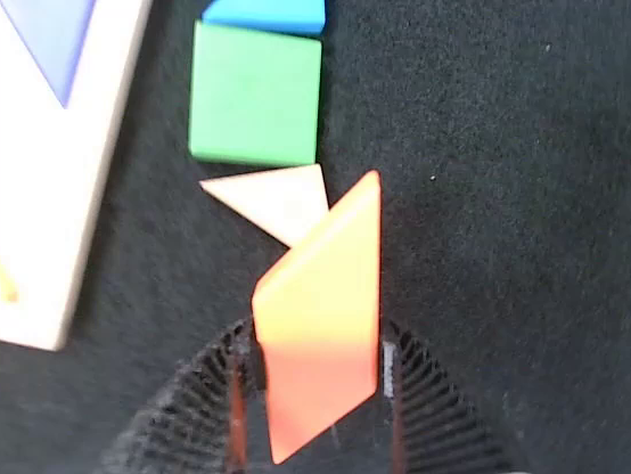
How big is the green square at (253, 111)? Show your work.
Actual span ≈ 3.7 cm
Edges: (251, 162), (258, 32)
Span in pixels = √((258 - 251)² + (162 - 32)²) = 130 px
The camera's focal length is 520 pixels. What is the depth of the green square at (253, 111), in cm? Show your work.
Distance = focal length · actual span / span in pixels = 520 · 3.7 / 130 = 14.8 cm
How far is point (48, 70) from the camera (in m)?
0.144
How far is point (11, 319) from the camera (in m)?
0.143
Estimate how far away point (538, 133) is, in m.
0.175
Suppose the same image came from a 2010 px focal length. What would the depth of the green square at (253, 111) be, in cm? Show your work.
Distance = focal length · actual span / span in pixels = 2010 · 3.7 / 130 = 57.2 cm
